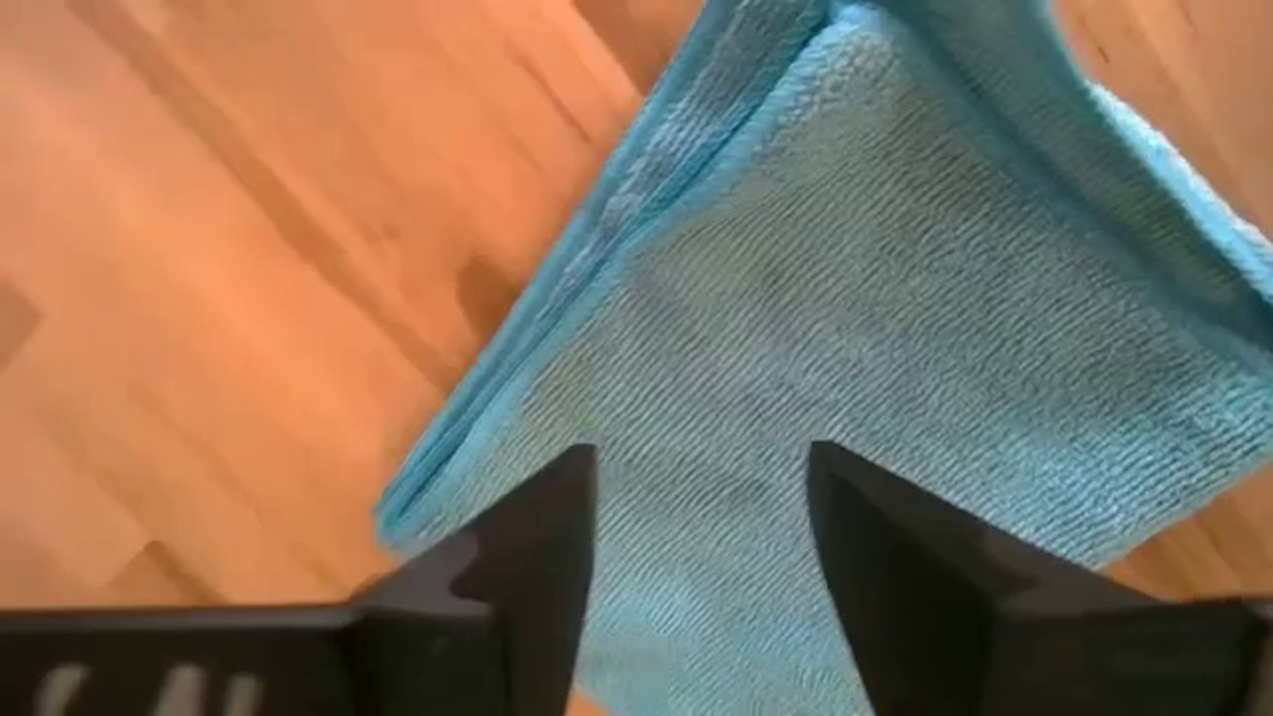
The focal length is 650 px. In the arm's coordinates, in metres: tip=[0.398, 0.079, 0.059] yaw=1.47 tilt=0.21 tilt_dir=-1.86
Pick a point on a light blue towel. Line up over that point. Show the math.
Light blue towel: at (900, 259)
Going straight down, the gripper lands at: (733, 355)
Gap right in the picture ≈ 0.039 m
Gap up in the picture ≈ 0.026 m
Picture right, in the arm's axes = (cos(yaw), sin(yaw)) = (cos(1.47), sin(1.47)) = (0.101, 0.995)
Picture up, in the arm's axes = (-sin(yaw), cos(yaw)) = (-0.995, 0.101)
Move = gap right × picture right + gap up × picture up = 0.039 × (0.101, 0.995) + 0.026 × (-0.995, 0.101) = (-0.022, 0.041) m
New position = tip + move = (0.398, 0.079) + (-0.022, 0.041) = (0.376, 0.120) m
Length of the move = √((-0.022)² + 0.041²) = 0.047 m
Already lined up (within 0.02 m)? 0.047 ≥ 0.02, so no
